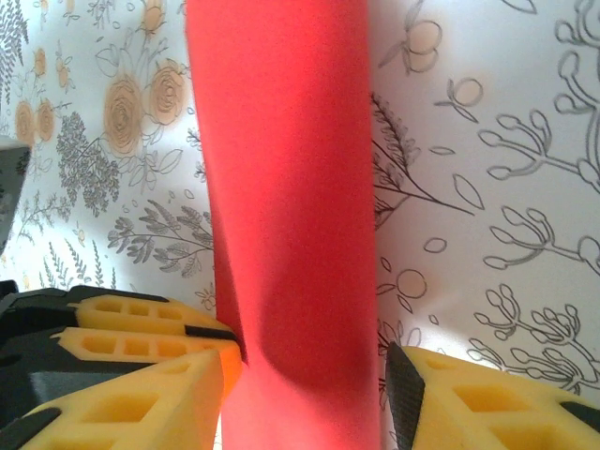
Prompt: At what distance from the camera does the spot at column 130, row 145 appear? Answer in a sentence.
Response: The spot at column 130, row 145 has a depth from the camera of 19.3 centimetres.

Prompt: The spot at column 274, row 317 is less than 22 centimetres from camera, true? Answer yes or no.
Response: yes

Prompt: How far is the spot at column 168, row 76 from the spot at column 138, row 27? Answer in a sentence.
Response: In the real scene, the spot at column 168, row 76 and the spot at column 138, row 27 are separated by 3.6 centimetres, point to point.

